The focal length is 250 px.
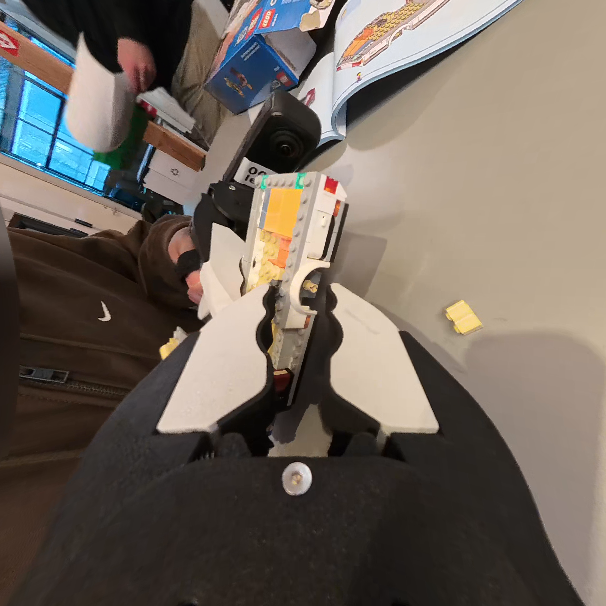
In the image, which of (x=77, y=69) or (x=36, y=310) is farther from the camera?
(x=77, y=69)

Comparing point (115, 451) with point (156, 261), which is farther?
point (156, 261)

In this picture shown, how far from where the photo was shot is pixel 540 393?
11.1 centimetres

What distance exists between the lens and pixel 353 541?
42mm

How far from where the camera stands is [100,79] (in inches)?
24.70

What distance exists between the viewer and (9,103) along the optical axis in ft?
11.122

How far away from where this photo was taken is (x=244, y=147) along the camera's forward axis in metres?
0.200

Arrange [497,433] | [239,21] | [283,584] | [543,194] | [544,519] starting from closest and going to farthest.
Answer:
[283,584], [497,433], [544,519], [543,194], [239,21]

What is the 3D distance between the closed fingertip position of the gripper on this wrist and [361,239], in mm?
92

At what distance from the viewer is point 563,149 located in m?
0.127

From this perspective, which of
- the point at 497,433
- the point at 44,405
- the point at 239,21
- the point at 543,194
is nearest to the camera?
the point at 497,433

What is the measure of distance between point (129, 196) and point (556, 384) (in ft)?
16.530

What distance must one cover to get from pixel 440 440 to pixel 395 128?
239 millimetres

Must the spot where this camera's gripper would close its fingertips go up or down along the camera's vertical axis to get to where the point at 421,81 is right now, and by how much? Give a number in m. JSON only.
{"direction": "up", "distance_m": 0.170}

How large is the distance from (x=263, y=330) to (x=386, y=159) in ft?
0.626

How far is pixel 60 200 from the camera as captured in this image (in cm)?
290.1

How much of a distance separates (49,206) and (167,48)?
10.168 feet

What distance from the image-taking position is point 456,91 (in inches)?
7.08

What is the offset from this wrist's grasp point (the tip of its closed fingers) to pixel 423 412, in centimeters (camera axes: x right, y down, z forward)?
(3.2, 3.7, -7.8)

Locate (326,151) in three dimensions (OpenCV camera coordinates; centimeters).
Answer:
(2.6, -16.4, 27.5)

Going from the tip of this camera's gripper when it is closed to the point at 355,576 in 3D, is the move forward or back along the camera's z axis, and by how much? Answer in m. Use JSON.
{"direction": "back", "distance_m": 0.106}

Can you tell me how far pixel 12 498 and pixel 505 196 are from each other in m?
0.342

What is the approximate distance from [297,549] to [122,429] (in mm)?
49

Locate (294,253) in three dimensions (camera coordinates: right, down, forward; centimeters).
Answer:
(-0.5, -2.6, 13.3)

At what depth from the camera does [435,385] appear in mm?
73

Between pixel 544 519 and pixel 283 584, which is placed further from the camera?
pixel 544 519

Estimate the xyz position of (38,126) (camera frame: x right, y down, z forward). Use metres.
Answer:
(-3.791, -2.528, 3.647)
